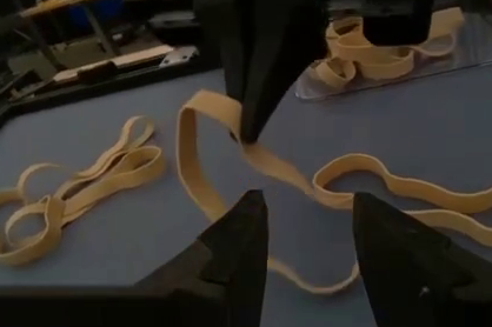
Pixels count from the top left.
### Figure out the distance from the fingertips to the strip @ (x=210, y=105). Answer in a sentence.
It measures 0.117 m.

